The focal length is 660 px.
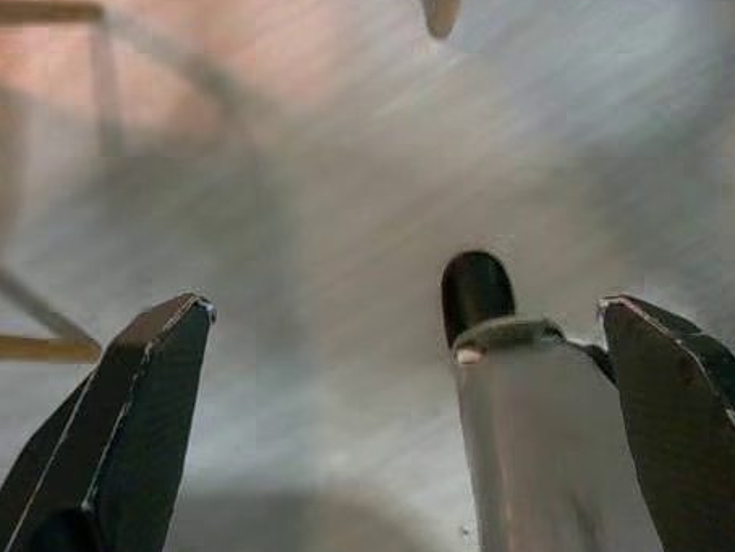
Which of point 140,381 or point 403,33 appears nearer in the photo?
point 140,381

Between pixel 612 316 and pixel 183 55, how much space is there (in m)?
0.64

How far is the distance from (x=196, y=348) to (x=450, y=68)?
594 millimetres

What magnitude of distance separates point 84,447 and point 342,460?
0.65m

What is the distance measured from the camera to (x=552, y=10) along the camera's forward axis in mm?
633

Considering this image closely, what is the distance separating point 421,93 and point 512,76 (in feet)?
0.30

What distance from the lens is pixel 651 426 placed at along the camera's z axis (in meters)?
0.10

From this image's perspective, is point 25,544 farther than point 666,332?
No

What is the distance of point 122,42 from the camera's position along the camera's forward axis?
67.1 cm

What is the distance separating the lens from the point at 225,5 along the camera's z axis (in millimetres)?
657

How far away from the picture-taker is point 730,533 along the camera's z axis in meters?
0.08

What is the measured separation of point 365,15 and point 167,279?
339mm

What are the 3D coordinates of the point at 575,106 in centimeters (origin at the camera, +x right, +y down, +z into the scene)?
(20.5, -16.8, 64.2)

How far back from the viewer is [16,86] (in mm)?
688

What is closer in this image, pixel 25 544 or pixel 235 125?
pixel 25 544

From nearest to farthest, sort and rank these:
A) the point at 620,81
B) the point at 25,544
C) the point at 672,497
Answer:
the point at 25,544, the point at 672,497, the point at 620,81

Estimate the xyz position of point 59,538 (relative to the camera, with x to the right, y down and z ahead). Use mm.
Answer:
(-31, 27, 68)

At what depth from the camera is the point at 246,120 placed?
0.67 meters

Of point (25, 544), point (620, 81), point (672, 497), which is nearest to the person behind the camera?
point (25, 544)

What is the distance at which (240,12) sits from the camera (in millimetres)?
656

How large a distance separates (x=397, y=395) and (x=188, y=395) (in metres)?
0.60

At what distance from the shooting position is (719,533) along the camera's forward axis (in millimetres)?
79

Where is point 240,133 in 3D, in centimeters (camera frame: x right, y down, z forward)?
(-13.0, -14.6, 66.8)
